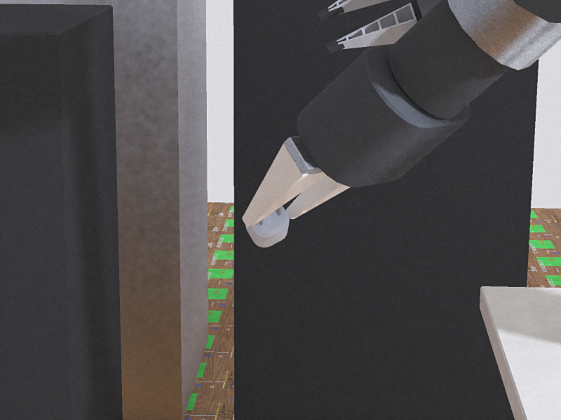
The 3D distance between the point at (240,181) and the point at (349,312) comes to 0.33 m.
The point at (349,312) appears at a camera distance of 2.50 m.
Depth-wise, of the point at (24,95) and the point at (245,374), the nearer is the point at (24,95).
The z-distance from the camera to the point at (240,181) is 2.45 m.
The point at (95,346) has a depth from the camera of 2.16 m.
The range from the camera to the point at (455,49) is 0.69 m.
